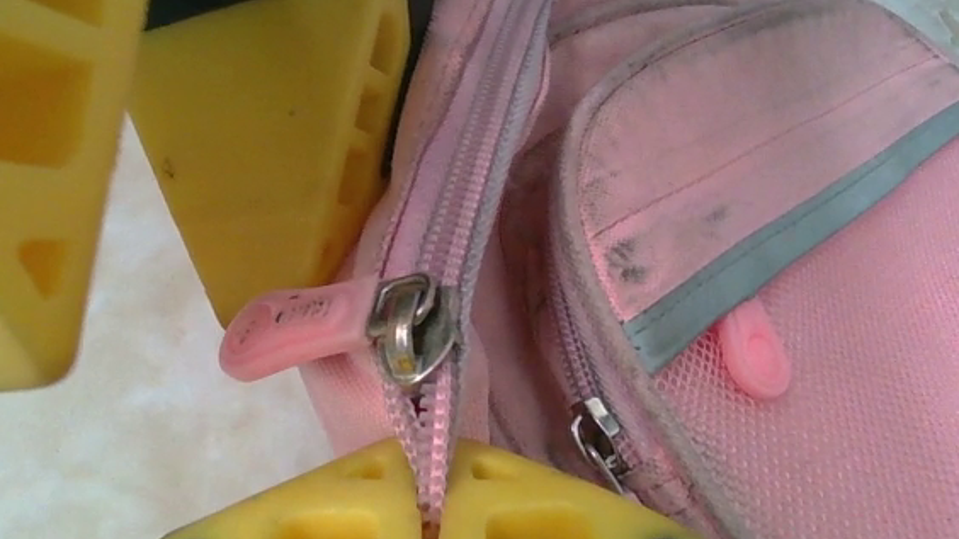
The true width of the slider is one centimetre.
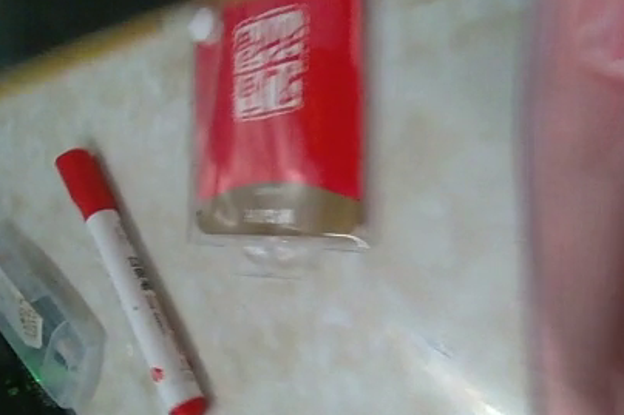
The true width of the red cap is two centimetres.
